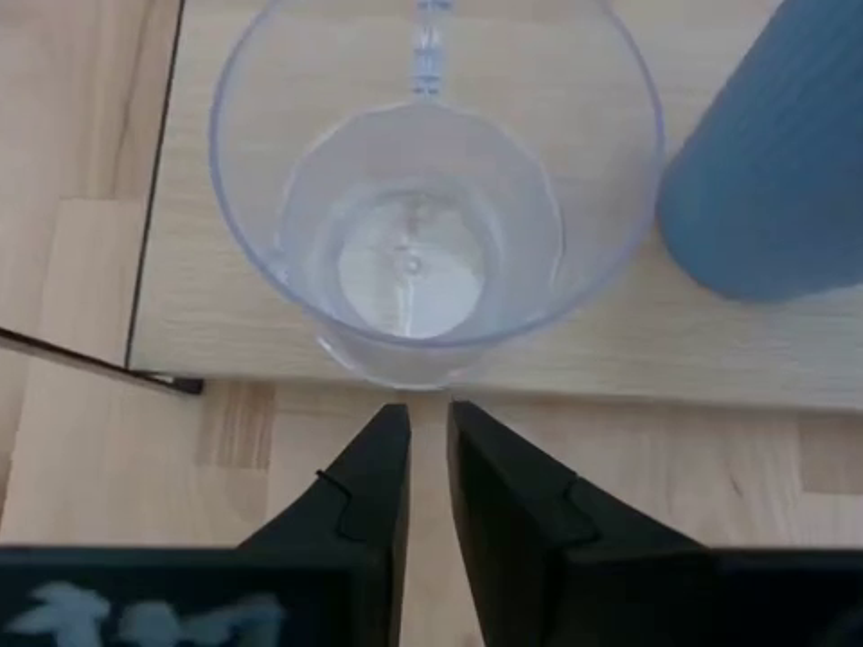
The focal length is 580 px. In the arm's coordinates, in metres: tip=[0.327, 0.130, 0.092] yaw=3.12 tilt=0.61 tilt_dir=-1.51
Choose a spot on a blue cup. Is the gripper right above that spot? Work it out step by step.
Blue cup: pixel (808, 162)
Going straight down, the gripper lands at: (417, 447)
Error right in the picture ~ 0.073 m
Error up in the picture ~ 0.049 m
Picture right, in the arm's axes = (cos(yaw), sin(yaw)) = (cos(3.12), sin(3.12)) = (-1.000, 0.022)
Picture up, in the arm's axes = (-sin(yaw), cos(yaw)) = (-0.022, -1.000)
Move = error right * picture right + error up * picture up = 0.073 * (-1.000, 0.022) + 0.049 * (-0.022, -1.000) = (-0.074, -0.047) m
Goal = tip + move = (0.327, 0.130) + (-0.074, -0.047) = (0.253, 0.083) m
Distance to move = sqrt((-0.074)**2 + (-0.047)**2) = 0.088 m
Lined up (within 0.02 m)? 0.088 >= 0.02, so no
